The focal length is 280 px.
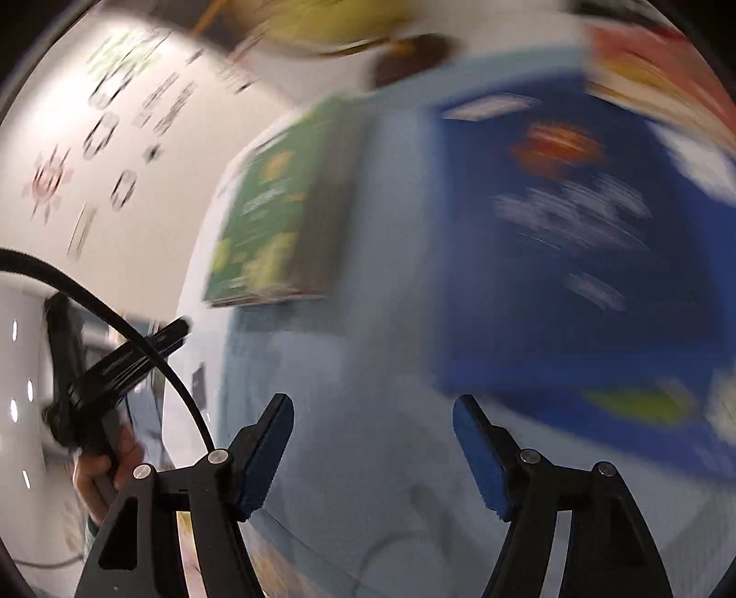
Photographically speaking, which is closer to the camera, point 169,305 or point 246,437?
point 246,437

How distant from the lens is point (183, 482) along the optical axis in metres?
0.062

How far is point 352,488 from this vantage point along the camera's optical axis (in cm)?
16.2

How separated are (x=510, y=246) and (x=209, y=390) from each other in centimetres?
38.9

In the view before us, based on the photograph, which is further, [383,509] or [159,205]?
[159,205]

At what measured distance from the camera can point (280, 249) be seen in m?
0.200

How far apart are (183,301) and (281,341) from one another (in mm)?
486

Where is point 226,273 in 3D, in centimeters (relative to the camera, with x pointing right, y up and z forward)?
(-15.0, 5.4, 26.5)

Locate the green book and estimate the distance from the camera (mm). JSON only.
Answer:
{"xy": [276, 212], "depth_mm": 224}

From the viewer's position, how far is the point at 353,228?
210mm

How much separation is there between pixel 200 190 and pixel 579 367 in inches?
66.13

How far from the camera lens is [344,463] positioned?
0.558ft

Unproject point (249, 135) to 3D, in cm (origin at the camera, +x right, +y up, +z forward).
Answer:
(-75.2, 116.8, 135.4)

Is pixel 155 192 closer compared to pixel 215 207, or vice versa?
pixel 215 207

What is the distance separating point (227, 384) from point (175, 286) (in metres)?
1.280

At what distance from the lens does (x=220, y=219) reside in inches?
20.03

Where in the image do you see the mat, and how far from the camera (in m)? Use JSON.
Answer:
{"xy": [359, 414], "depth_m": 0.171}

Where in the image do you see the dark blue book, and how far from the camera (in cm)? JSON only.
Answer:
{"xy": [575, 239], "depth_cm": 10.6}

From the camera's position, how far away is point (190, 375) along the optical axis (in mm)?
423

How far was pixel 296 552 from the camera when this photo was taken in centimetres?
18.0
